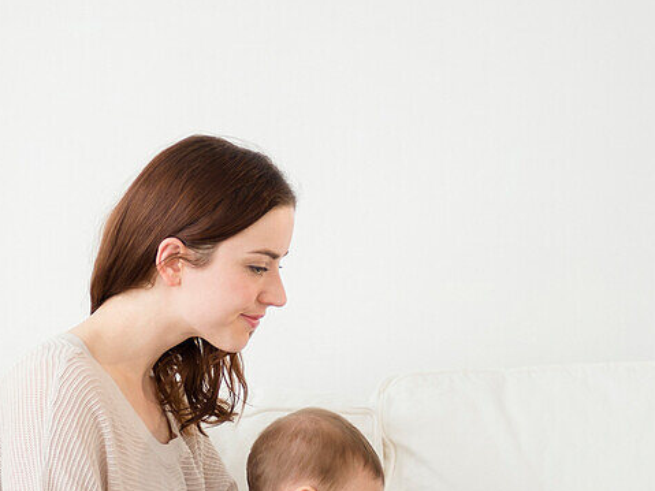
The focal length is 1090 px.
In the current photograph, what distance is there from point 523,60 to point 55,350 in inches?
49.8

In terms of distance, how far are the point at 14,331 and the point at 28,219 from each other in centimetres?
22

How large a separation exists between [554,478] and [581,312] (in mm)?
503

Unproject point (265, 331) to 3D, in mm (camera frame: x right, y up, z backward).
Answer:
(-119, -165, -2074)

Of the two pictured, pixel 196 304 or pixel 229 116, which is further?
pixel 229 116

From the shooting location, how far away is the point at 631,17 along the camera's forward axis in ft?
7.20

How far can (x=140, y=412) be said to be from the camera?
134 cm

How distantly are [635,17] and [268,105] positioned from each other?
727 millimetres

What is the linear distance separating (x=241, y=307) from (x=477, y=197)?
87 cm

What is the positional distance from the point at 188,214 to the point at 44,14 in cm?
101

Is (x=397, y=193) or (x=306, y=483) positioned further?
(x=397, y=193)

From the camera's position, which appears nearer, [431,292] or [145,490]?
[145,490]

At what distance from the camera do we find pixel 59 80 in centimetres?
214

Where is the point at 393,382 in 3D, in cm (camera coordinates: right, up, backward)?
(11, -23, -181)

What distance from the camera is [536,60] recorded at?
217 cm

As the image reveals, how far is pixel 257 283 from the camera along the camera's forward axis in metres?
1.40

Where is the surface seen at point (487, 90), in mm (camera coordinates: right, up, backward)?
(305, 298, -2163)

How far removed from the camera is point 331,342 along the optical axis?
6.83ft

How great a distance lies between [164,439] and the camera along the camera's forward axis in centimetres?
138

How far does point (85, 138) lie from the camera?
6.96 feet

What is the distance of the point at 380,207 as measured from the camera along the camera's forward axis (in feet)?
6.96
